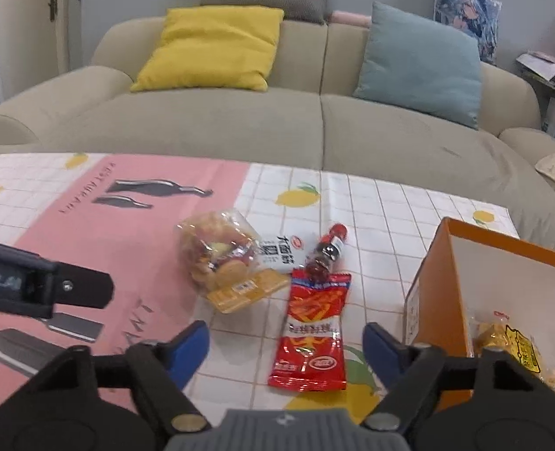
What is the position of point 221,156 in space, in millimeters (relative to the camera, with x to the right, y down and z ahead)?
(-102, -127, 597)

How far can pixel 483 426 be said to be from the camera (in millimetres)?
45

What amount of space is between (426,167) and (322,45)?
723mm

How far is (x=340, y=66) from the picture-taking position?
1092 mm

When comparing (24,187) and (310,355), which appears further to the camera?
(24,187)

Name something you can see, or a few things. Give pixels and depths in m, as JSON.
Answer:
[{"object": "orange box", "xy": [437, 300], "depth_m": 0.219}, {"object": "white packet", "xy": [283, 252], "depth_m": 0.366}, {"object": "small red-capped bottle", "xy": [327, 252], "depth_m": 0.348}, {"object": "flat red packet", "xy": [314, 330], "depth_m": 0.278}]

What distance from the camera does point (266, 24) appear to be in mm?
990

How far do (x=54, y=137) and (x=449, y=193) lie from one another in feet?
2.997

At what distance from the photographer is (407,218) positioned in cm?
46.6

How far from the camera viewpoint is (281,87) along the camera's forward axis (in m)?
1.117

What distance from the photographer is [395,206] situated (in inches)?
19.38

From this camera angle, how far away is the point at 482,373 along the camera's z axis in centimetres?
6.8

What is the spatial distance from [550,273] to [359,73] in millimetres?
1030

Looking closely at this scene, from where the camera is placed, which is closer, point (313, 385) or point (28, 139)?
point (313, 385)

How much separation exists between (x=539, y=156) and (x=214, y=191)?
42.54 inches

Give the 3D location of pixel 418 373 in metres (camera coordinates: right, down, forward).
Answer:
(0.036, 0.037, 0.073)

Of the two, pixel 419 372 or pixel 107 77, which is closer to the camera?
pixel 419 372

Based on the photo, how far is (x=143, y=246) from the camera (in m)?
0.367
